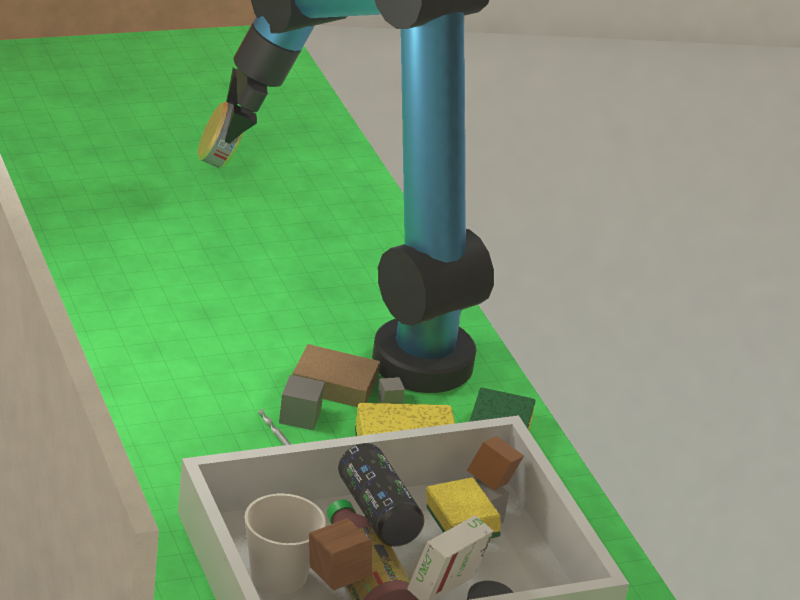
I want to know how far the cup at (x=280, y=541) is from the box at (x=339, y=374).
Approximately 0.32 m.
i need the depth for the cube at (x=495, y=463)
It's about 2.54 m away.
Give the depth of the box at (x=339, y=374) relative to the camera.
2.74 m from the camera.
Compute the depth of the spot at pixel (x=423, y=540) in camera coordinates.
2.53 m from the camera.
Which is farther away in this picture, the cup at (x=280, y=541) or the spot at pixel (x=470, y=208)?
The spot at pixel (x=470, y=208) is more distant.
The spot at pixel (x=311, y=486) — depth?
2.56 m, roughly.
